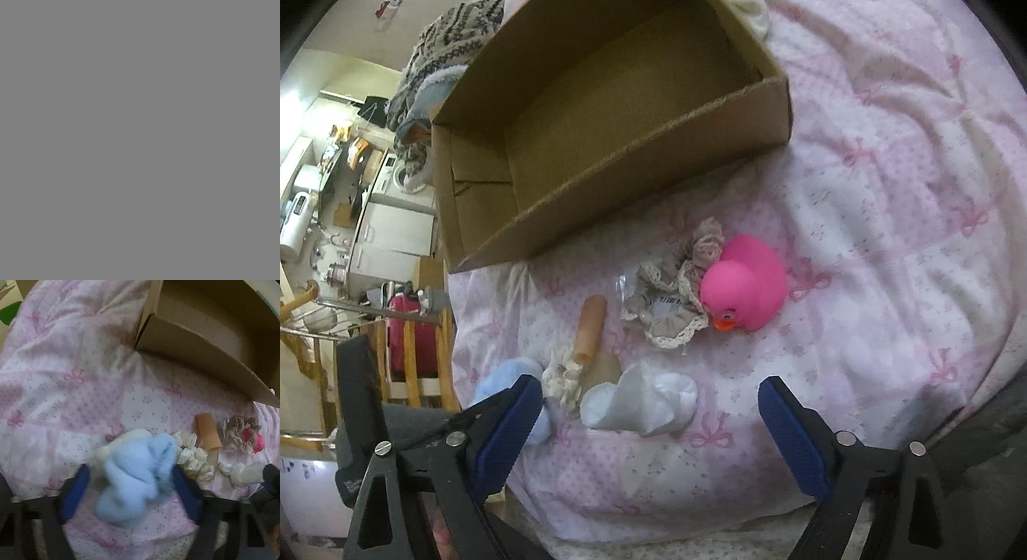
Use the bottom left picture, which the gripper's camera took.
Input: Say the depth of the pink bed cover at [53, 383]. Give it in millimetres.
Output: Around 133 mm.
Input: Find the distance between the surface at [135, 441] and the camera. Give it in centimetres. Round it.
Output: Estimated at 11 cm.
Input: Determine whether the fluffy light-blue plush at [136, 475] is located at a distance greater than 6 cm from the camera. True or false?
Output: True.
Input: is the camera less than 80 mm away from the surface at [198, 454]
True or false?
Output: False.
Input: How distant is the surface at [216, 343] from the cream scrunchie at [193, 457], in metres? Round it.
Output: Around 0.20 m, point to point.
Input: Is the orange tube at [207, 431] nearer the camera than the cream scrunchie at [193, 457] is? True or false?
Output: False.
